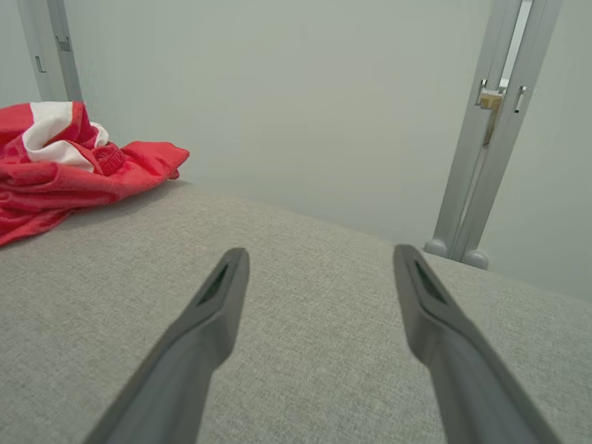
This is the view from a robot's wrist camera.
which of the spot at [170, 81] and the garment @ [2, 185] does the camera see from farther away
the spot at [170, 81]
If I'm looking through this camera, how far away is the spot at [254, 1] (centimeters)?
about 62.9 centimeters
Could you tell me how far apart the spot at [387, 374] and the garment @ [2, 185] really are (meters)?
about 0.340 meters
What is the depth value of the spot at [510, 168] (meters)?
about 0.520 meters
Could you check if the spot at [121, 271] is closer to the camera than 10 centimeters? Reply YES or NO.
NO
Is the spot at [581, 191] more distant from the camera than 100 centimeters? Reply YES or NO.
NO
